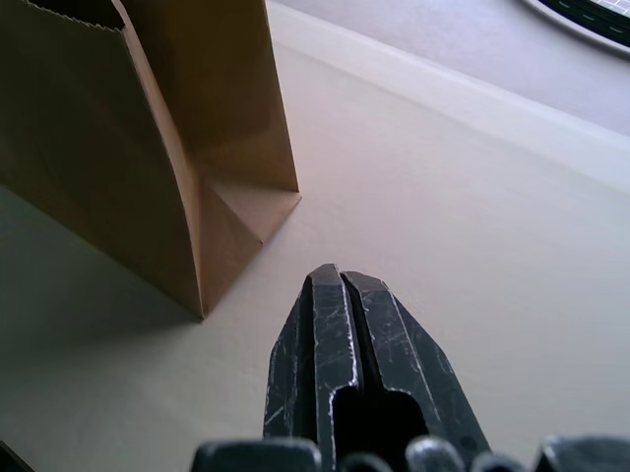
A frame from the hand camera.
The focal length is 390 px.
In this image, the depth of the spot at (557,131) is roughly 29.1 centimeters.
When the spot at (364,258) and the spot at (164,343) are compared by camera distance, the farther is the spot at (364,258).
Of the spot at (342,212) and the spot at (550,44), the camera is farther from the spot at (550,44).
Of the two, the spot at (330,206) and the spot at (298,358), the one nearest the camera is the spot at (298,358).
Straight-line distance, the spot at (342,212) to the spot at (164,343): 12.3 centimeters.
